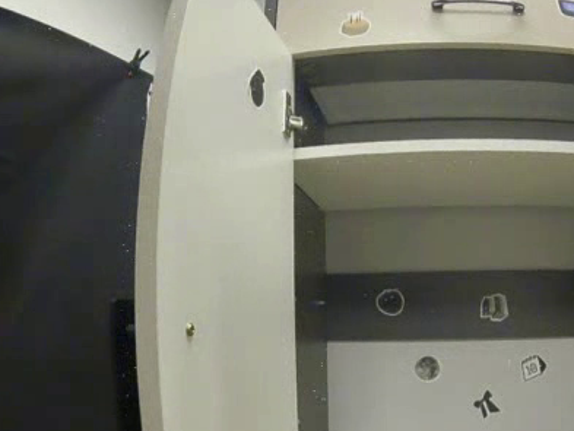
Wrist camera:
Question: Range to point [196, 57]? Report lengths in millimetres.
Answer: Maybe 292 mm.

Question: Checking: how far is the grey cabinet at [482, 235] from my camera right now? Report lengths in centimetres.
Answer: 66.4 cm, roughly.

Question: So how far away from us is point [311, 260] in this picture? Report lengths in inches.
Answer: 25.0 in.

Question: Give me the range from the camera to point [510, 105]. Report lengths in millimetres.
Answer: Roughly 625 mm from the viewpoint.

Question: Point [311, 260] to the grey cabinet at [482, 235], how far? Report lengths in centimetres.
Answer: The distance is about 26.1 cm.

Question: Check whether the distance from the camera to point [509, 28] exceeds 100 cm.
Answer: No

